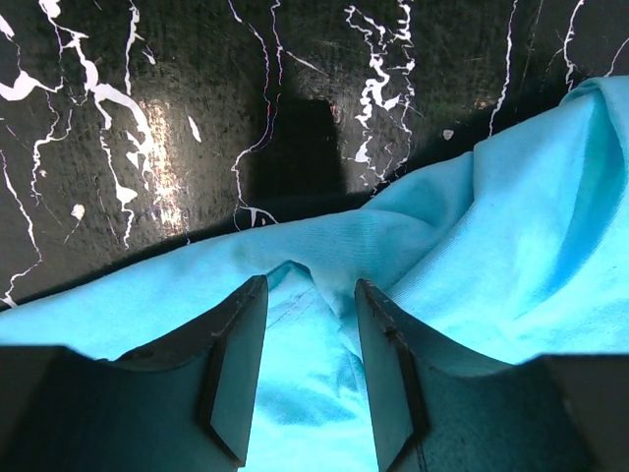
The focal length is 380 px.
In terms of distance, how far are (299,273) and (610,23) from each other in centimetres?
15.7

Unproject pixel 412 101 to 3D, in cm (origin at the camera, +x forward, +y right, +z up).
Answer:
(15.2, 3.8, 5.5)

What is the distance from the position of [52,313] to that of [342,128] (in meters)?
0.15

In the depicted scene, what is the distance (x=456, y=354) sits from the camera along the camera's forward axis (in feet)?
0.26

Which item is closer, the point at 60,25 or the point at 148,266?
the point at 60,25

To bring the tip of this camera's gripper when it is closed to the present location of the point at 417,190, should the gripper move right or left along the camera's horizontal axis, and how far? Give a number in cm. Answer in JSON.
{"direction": "right", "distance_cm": 4.3}

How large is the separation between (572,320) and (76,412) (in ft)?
0.68

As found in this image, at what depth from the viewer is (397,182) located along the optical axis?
0.522ft

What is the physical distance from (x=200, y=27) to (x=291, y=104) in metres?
0.04

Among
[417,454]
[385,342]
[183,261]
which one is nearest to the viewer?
[417,454]

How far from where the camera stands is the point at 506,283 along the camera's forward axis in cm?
16.0

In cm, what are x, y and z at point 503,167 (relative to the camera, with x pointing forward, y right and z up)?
(14.5, 7.2, 2.7)

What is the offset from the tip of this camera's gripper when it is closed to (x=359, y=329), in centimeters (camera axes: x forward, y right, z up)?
(0.7, 1.9, -1.7)

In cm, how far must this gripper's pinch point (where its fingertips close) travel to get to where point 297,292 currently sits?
1.8

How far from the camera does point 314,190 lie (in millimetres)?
162

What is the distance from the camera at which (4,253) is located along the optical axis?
0.16 metres

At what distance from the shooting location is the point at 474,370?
65mm

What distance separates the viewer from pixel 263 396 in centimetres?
19.6

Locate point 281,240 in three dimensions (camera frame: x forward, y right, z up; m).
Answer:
(0.157, -0.014, 0.000)

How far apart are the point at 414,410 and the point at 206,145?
0.396 ft

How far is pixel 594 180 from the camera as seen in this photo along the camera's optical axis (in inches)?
5.83

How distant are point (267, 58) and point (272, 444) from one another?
0.635 ft

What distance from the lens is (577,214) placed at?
0.508 ft

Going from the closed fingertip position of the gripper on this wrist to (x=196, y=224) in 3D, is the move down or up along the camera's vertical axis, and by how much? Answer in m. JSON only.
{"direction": "up", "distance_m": 0.026}

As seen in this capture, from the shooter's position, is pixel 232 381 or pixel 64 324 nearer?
pixel 232 381

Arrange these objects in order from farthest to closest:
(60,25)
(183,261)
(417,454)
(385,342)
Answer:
(183,261), (60,25), (385,342), (417,454)
